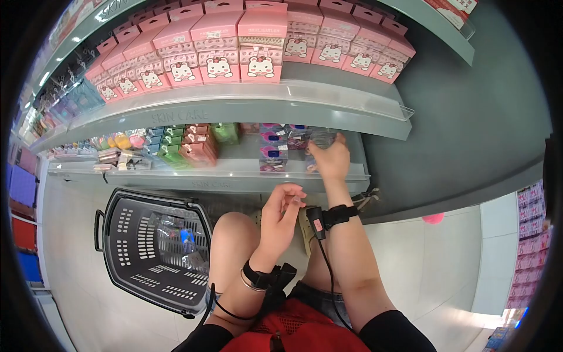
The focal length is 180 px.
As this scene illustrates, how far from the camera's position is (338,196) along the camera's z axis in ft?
1.16

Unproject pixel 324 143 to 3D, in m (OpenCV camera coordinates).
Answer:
(0.114, -0.098, 0.473)

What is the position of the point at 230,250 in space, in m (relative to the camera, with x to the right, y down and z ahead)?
(-0.108, 0.145, 0.343)

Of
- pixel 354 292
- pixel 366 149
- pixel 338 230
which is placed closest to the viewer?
pixel 354 292

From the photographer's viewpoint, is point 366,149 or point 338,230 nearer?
point 338,230

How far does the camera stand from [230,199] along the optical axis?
33.90 inches

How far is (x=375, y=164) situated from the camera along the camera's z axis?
23.37 inches

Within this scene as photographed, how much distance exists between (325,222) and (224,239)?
21.4 centimetres

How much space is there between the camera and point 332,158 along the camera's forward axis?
38.6 cm

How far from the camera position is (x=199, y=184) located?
0.51 metres

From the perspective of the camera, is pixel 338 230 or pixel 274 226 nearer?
pixel 274 226

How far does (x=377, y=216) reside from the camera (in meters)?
0.60

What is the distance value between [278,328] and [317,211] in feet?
0.87

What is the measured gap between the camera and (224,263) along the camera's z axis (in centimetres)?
34.3

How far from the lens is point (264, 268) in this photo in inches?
11.69

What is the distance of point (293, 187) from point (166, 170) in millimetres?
414

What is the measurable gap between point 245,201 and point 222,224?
0.48 m

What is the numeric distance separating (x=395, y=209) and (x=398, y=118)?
0.33 metres

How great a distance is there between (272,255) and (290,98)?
28.4cm

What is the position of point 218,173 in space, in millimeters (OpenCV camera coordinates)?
(-190, -19, 512)

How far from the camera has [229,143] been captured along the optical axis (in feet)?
1.77

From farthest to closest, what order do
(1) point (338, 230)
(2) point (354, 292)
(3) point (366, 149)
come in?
(3) point (366, 149) > (1) point (338, 230) > (2) point (354, 292)
